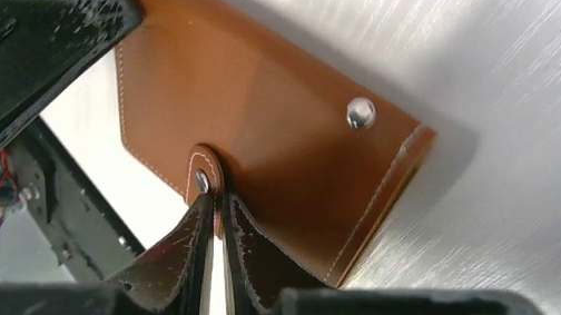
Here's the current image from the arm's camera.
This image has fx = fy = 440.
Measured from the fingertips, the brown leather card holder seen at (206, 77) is 4 centimetres away.
